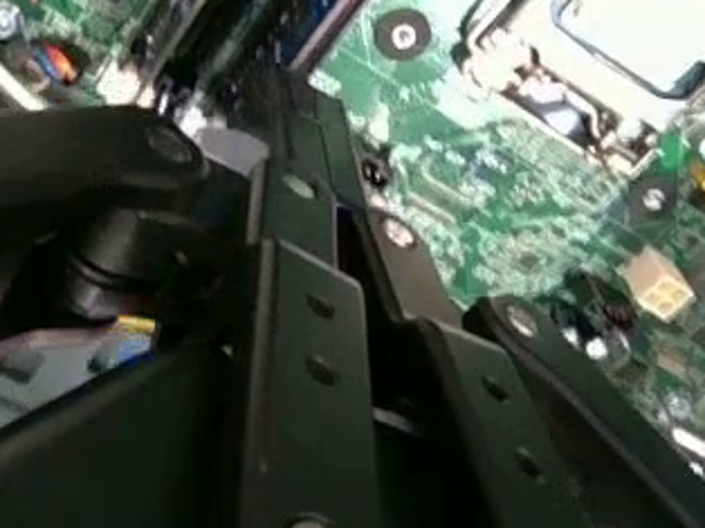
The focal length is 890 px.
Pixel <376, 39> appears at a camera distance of 7.5 inches.
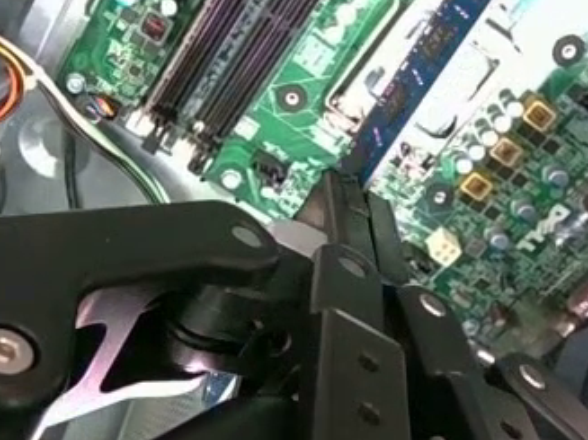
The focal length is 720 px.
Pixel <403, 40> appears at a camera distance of 10.6 inches.
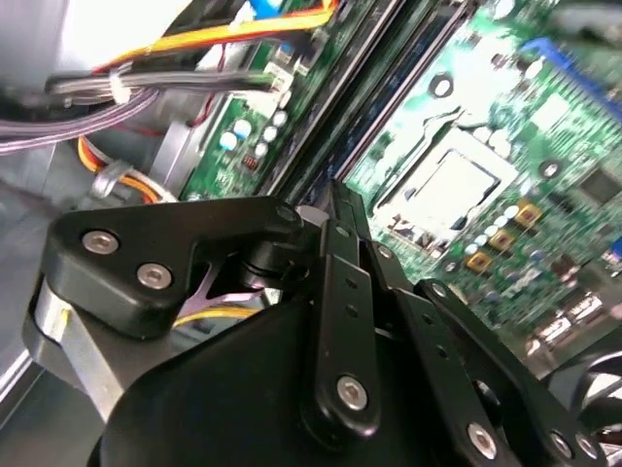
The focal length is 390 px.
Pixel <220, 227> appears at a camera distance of 3.9 inches.
